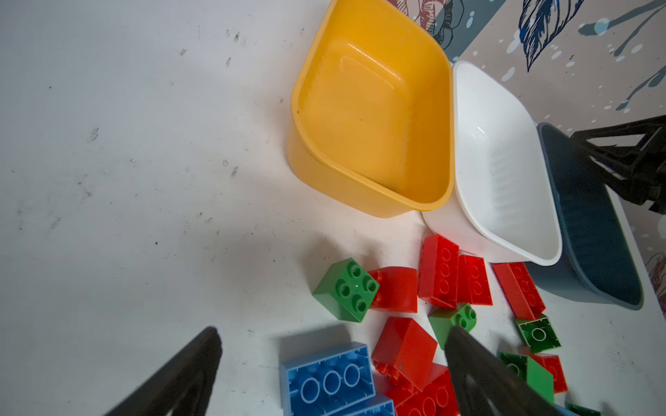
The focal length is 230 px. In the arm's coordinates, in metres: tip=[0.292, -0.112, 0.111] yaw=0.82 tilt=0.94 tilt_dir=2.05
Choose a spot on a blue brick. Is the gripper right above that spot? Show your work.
Blue brick: pixel (327, 382)
Where the gripper would land: (274, 324)
Offset right in the picture ≈ 0.036 m
Offset up in the picture ≈ -0.035 m
Picture right, in the arm's axes = (cos(yaw), sin(yaw)) = (cos(0.82), sin(0.82)) = (0.682, 0.731)
Picture up, in the arm's axes = (-sin(yaw), cos(yaw)) = (-0.731, 0.682)
Move = offset right × picture right + offset up × picture up = 0.036 × (0.682, 0.731) + (-0.035) × (-0.731, 0.682) = (0.050, 0.002) m
Goal = tip + move = (0.292, -0.112) + (0.050, 0.002) = (0.342, -0.110) m
Distance to move = √(0.050² + 0.002²) = 0.050 m
Lined up (within 0.02 m)? 0.050 ≥ 0.02, so no
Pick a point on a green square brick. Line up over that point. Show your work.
Green square brick: pixel (537, 332)
Where the gripper would land: (274, 324)
Offset right in the picture ≈ 0.305 m
Offset up in the picture ≈ -0.018 m
Picture right, in the arm's axes = (cos(yaw), sin(yaw)) = (cos(0.82), sin(0.82)) = (0.682, 0.731)
Picture up, in the arm's axes = (-sin(yaw), cos(yaw)) = (-0.731, 0.682)
Move = offset right × picture right + offset up × picture up = 0.305 × (0.682, 0.731) + (-0.018) × (-0.731, 0.682) = (0.221, 0.211) m
Goal = tip + move = (0.292, -0.112) + (0.221, 0.211) = (0.513, 0.099) m
Distance to move = √(0.221² + 0.211²) = 0.306 m
Already lined up (within 0.02 m)? 0.306 ≥ 0.02, so no
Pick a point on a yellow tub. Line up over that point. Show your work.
Yellow tub: pixel (371, 140)
Where the gripper would land: (274, 324)
Offset right in the picture ≈ 0.100 m
Offset up in the picture ≈ 0.185 m
Picture right, in the arm's axes = (cos(yaw), sin(yaw)) = (cos(0.82), sin(0.82)) = (0.682, 0.731)
Picture up, in the arm's axes = (-sin(yaw), cos(yaw)) = (-0.731, 0.682)
Move = offset right × picture right + offset up × picture up = 0.100 × (0.682, 0.731) + 0.185 × (-0.731, 0.682) = (-0.067, 0.199) m
Goal = tip + move = (0.292, -0.112) + (-0.067, 0.199) = (0.225, 0.087) m
Distance to move = √((-0.067)² + 0.199²) = 0.210 m
Already lined up (within 0.02 m)? 0.210 ≥ 0.02, so no
